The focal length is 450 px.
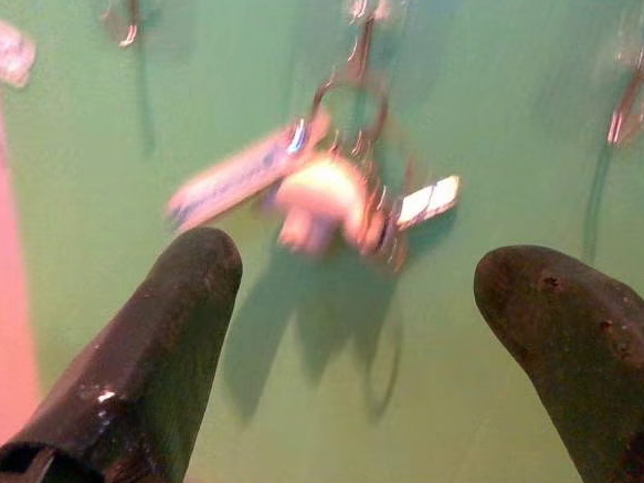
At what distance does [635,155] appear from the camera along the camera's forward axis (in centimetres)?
14.6

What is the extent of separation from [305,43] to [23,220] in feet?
0.66

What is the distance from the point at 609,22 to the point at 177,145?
16.9cm

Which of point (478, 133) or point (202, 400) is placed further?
point (478, 133)

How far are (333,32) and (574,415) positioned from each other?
142mm

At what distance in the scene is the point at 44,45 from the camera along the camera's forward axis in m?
0.20

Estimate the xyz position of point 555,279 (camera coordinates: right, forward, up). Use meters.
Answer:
(0.042, 0.079, -0.007)

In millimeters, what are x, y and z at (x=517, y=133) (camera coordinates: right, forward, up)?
(69, 155, 38)

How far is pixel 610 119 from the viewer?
0.14 metres

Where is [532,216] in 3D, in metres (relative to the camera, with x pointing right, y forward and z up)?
(0.078, 0.163, 0.009)

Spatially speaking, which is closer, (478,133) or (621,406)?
(621,406)

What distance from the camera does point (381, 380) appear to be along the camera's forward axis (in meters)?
0.21

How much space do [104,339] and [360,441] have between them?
199 mm

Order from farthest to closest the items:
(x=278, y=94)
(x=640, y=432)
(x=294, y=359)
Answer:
(x=294, y=359)
(x=278, y=94)
(x=640, y=432)

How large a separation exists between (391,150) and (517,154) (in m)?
0.04

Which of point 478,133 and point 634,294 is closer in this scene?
point 634,294

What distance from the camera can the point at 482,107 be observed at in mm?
156

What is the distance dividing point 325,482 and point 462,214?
0.18 m

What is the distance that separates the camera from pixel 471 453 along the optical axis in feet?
0.68

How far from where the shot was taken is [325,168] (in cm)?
16.2

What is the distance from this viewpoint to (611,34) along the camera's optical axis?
137mm

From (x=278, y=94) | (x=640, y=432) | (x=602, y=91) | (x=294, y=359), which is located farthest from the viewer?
(x=294, y=359)

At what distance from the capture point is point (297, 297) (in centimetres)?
21.1
